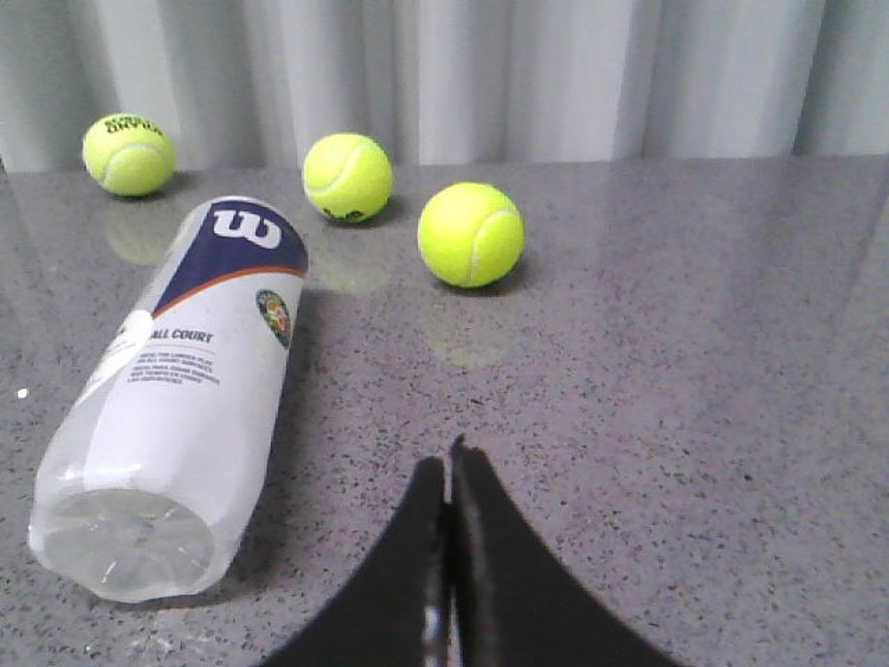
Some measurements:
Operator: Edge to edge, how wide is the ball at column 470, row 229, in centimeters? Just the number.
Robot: 6.5
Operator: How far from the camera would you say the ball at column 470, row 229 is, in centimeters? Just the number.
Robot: 41.1
